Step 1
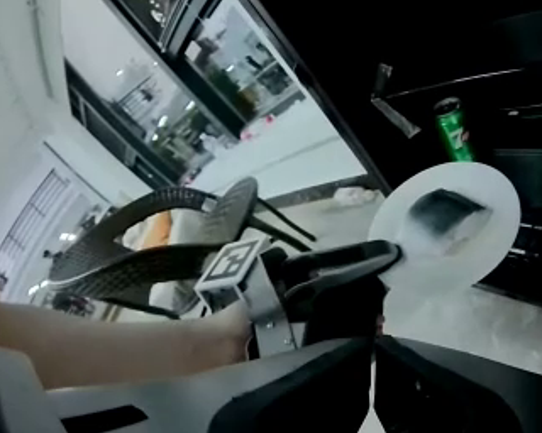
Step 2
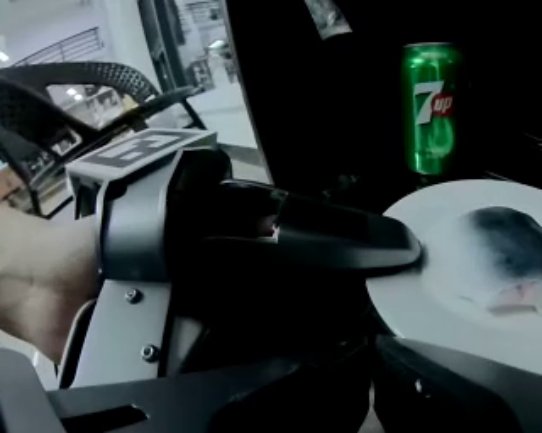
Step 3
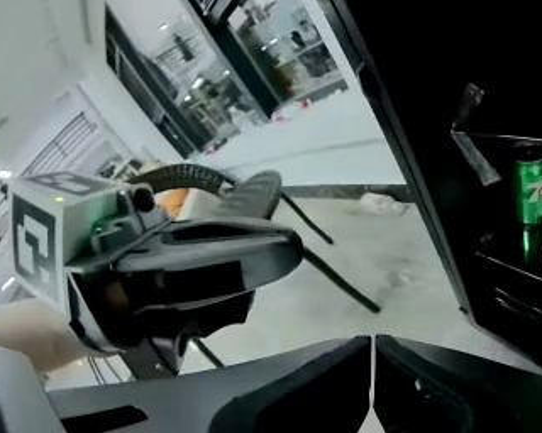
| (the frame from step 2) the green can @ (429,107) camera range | 14.8 centimeters |
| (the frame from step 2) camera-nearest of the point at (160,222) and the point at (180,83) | the point at (160,222) |
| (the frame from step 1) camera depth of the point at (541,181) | 26.2 centimeters |
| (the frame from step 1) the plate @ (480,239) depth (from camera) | 15.1 centimeters |
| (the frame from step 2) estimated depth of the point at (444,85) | 13.4 centimeters |
